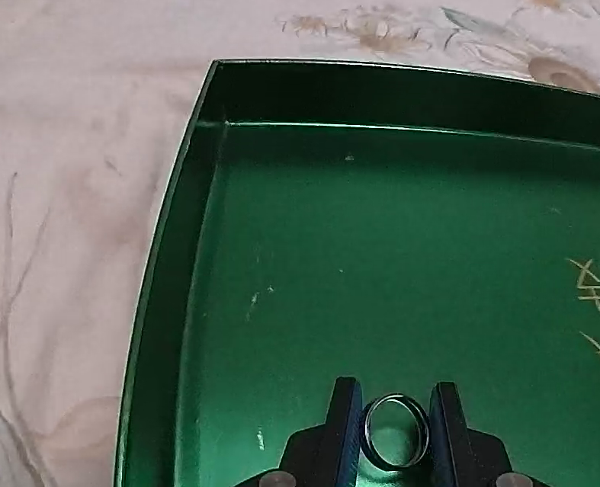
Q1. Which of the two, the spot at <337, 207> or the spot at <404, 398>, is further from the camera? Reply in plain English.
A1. Between the spot at <404, 398> and the spot at <337, 207>, the one that lies farther from the camera is the spot at <337, 207>.

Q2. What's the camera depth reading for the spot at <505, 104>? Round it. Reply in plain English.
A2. The spot at <505, 104> lies at roughly 19 cm from the camera.

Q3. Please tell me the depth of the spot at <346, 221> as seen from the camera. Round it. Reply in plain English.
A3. In camera coordinates, the spot at <346, 221> has a depth of 17 cm.

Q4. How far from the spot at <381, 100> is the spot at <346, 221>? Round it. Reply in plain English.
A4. From the spot at <346, 221> to the spot at <381, 100> it is 6 cm.

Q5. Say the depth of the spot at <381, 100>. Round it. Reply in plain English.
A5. The range from the camera to the spot at <381, 100> is 20 cm.

